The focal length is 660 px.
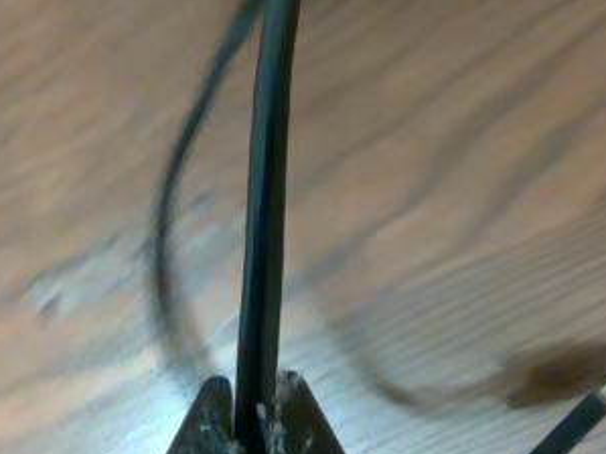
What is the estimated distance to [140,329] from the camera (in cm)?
22.3

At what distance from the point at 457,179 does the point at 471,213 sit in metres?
0.012

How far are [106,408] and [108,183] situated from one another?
7.9 centimetres

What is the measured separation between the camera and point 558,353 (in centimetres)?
22.3

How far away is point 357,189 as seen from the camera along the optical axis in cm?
21.6

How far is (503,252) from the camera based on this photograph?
0.716ft

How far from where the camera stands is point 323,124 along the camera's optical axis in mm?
213

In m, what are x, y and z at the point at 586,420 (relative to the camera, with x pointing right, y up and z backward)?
(0.092, -0.063, -0.226)

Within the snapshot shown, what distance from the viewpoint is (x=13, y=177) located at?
0.216 m

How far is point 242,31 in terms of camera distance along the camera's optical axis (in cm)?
20.9

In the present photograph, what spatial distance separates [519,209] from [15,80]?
0.560 ft

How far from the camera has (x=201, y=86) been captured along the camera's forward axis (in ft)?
0.693

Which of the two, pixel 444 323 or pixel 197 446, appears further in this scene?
pixel 444 323

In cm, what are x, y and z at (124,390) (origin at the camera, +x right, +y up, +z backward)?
(-6.2, -5.7, -22.6)

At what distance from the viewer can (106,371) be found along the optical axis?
22.5 cm

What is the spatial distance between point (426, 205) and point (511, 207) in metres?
0.027

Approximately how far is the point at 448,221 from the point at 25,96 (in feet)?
0.479

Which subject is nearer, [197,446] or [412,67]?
[197,446]

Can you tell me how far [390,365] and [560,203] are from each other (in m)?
0.075

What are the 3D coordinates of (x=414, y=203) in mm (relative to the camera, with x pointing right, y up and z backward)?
(35, 8, -216)
